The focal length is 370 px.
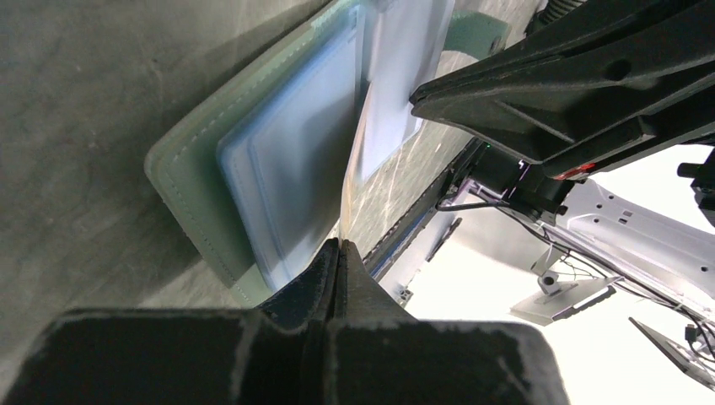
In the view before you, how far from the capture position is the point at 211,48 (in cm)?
8.4

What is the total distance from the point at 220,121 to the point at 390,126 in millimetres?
109

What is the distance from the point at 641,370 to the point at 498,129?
1.042m

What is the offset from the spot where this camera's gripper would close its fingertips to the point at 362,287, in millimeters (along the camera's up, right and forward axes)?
(-4, 8, -55)

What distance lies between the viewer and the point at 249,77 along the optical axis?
3.39 inches

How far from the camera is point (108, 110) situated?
0.238ft

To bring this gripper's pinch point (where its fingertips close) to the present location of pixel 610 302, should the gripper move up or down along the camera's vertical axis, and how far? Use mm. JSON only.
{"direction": "down", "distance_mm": 229}

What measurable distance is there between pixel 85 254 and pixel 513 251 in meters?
1.280

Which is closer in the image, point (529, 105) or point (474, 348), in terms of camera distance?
point (474, 348)

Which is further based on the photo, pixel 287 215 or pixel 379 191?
pixel 379 191

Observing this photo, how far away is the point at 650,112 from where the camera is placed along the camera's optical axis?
0.156m

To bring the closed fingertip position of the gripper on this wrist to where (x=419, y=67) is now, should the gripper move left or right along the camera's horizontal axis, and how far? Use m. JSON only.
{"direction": "right", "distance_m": 0.035}

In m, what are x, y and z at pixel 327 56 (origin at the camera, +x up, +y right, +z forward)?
(0.042, -0.008, 0.104)

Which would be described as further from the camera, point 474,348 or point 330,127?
point 330,127

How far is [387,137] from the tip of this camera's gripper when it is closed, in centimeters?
6.4

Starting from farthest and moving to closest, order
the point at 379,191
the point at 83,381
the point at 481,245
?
1. the point at 481,245
2. the point at 379,191
3. the point at 83,381

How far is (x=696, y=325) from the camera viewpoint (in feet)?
2.312

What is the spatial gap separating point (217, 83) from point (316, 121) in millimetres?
33

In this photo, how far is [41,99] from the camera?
0.204 ft

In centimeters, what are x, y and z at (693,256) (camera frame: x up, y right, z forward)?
(-5.8, 37.6, 40.1)

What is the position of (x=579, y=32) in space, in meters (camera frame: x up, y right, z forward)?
(0.070, 0.090, 0.146)

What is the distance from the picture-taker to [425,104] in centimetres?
16.9

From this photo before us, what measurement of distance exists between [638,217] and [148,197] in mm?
518

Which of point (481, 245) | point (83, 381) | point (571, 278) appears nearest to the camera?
point (83, 381)

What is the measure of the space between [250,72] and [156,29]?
0.021 meters

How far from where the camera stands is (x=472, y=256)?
1.262m

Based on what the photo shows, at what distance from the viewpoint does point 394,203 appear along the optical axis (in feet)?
1.067
